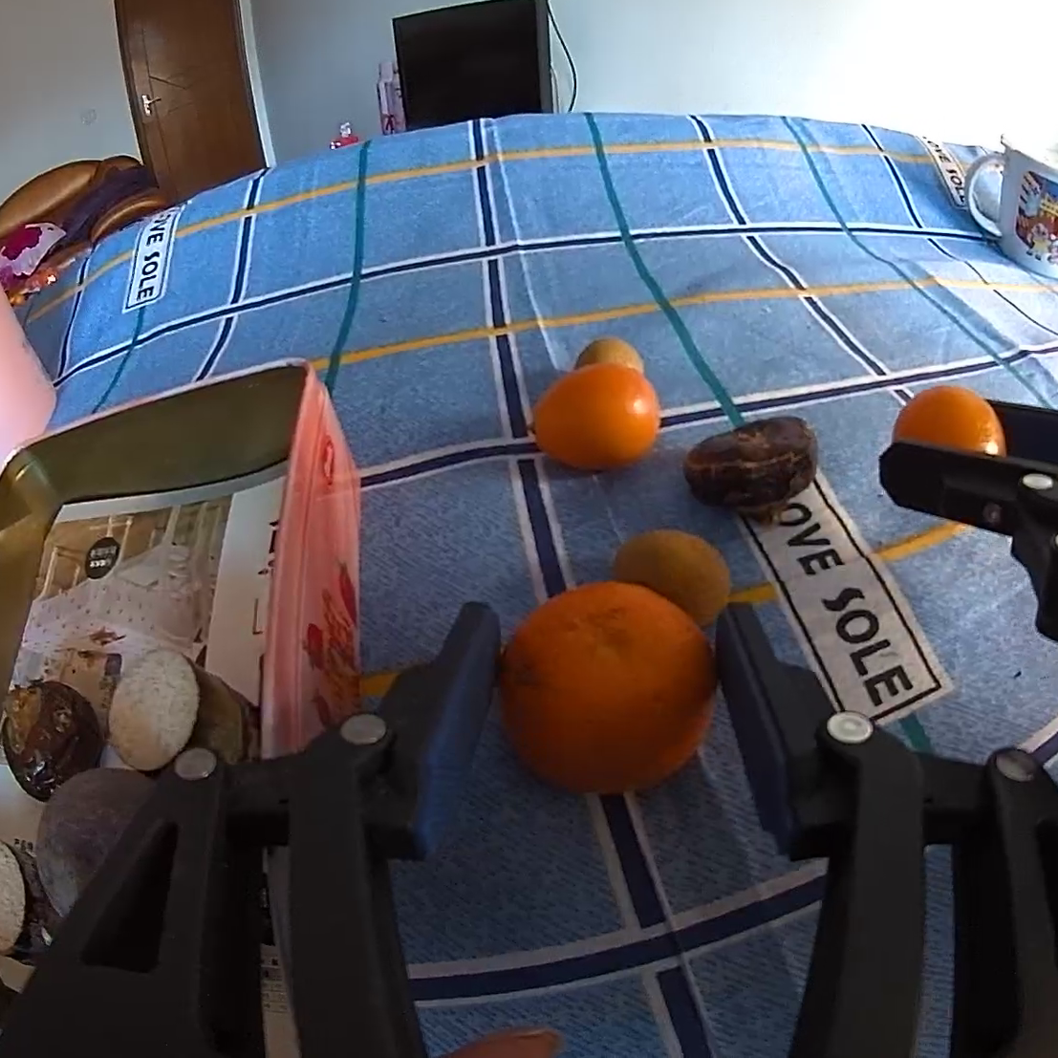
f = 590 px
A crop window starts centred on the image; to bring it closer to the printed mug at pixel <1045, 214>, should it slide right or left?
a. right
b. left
a. right
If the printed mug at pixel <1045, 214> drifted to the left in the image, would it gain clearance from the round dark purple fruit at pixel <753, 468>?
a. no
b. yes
a. no
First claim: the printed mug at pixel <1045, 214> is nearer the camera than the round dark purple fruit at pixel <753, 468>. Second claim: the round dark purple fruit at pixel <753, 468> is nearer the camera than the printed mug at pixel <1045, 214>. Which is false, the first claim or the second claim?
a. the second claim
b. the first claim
b. the first claim
